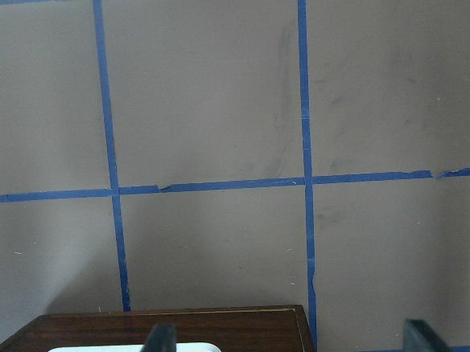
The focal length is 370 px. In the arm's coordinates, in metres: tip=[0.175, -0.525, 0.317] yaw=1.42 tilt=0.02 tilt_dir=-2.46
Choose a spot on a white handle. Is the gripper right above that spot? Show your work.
White handle: at (187, 349)
Spot straight below the gripper: (273, 219)
Offset right in the image ≈ -0.079 m
Offset up in the image ≈ -0.089 m
Image right, in the arm's axes = (cos(yaw), sin(yaw)) = (cos(1.42), sin(1.42)) = (0.150, 0.989)
Image up, in the arm's axes = (-sin(yaw), cos(yaw)) = (-0.989, 0.150)
Move = offset right × image right + offset up × image up = -0.079 × (0.150, 0.989) + (-0.089) × (-0.989, 0.150) = (0.076, -0.091) m
Target = tip + move = (0.175, -0.525) + (0.076, -0.091) = (0.251, -0.616) m
Distance to move = √(0.076² + (-0.091)²) = 0.119 m
Lined up (within 0.02 m)? 0.119 ≥ 0.02, so no
